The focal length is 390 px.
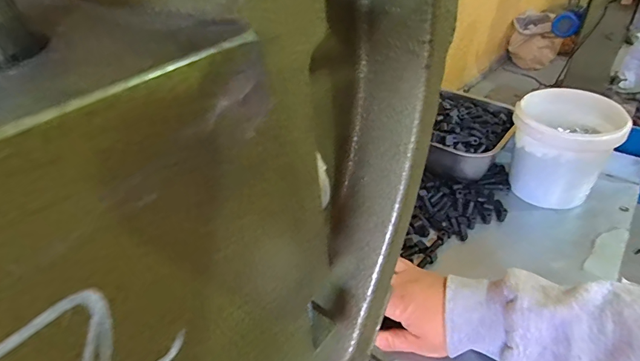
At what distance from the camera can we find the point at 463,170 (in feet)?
1.718

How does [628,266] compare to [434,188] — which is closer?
[434,188]

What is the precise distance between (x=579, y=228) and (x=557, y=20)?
2.443 metres

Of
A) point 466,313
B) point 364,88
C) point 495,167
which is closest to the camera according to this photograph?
point 364,88

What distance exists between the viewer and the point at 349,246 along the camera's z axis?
16.5 cm

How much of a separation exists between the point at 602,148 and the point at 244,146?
499mm

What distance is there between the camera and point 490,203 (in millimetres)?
526

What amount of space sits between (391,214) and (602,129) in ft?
1.645

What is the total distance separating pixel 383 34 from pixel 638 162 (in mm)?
574

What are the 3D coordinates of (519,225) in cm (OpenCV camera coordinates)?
(26.1, 5.8, 50.6)

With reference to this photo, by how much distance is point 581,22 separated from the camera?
2283mm

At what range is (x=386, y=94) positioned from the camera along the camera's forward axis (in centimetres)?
14.6

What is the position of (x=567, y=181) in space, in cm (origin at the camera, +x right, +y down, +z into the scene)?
(31.3, 0.1, 48.7)

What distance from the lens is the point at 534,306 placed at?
1.032 feet

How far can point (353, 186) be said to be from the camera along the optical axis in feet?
0.532

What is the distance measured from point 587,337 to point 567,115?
32.8 cm

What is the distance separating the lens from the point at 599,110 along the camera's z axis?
50.5 centimetres

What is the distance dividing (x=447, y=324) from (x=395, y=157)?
0.834 ft

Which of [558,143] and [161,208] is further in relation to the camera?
[558,143]

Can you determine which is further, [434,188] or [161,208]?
[434,188]

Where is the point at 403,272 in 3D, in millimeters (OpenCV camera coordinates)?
(87, 95, 404)

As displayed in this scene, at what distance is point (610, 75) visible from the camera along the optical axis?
2.265 meters

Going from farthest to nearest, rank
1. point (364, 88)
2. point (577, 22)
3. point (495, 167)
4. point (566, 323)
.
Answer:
point (577, 22) → point (495, 167) → point (566, 323) → point (364, 88)
